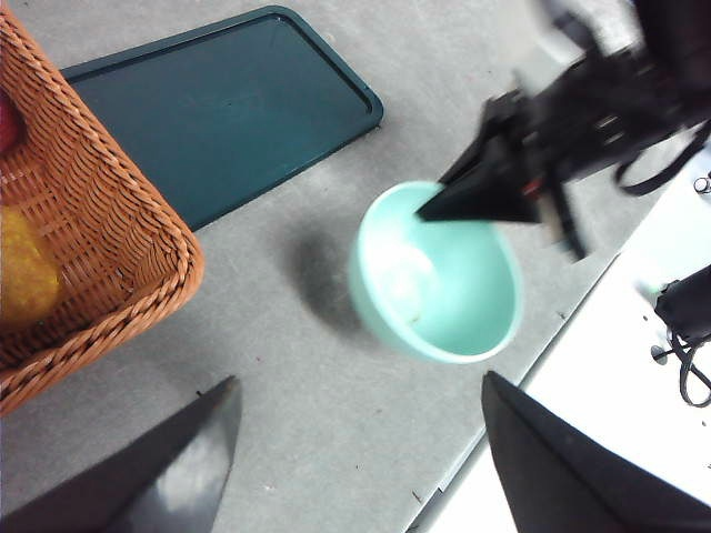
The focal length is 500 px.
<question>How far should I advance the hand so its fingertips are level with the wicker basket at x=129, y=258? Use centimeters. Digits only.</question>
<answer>19.6</answer>
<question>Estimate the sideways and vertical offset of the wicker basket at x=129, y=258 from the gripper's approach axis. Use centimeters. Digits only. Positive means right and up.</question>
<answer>(-14.9, -3.6)</answer>
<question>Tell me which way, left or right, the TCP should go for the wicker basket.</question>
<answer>left</answer>
